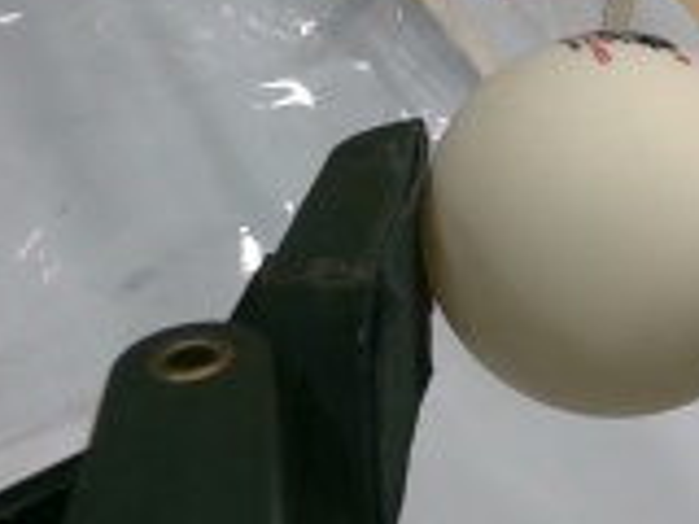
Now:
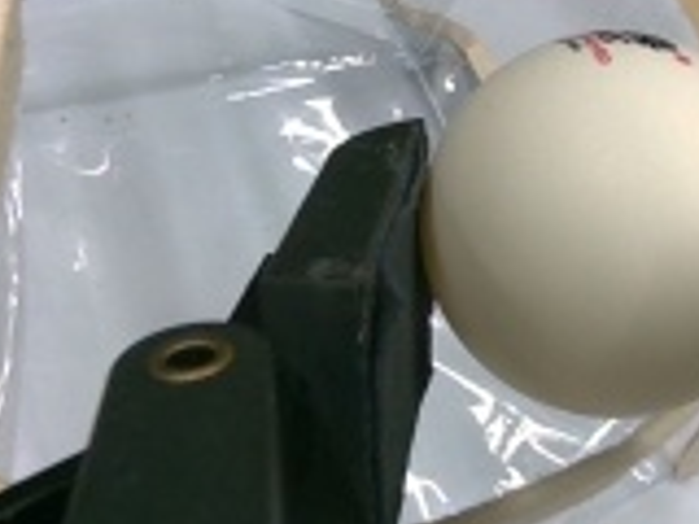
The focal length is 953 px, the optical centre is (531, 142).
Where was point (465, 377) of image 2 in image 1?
hidden
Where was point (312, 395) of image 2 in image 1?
on the gripper
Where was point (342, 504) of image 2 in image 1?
on the gripper
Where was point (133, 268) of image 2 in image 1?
[16, 83]
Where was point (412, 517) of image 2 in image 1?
hidden
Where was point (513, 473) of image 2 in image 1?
hidden
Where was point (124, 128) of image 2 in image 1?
out of view
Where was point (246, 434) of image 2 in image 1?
on the gripper
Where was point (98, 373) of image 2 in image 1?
out of view
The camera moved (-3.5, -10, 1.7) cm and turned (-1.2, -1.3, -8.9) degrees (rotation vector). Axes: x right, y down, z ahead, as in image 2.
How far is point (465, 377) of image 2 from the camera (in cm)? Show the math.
In image 1: hidden, so can't triangulate
Depth ≈ 34.6 cm
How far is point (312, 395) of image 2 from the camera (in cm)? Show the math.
In image 1: it moves with the camera, so can't triangulate
Depth ≈ 7.0 cm
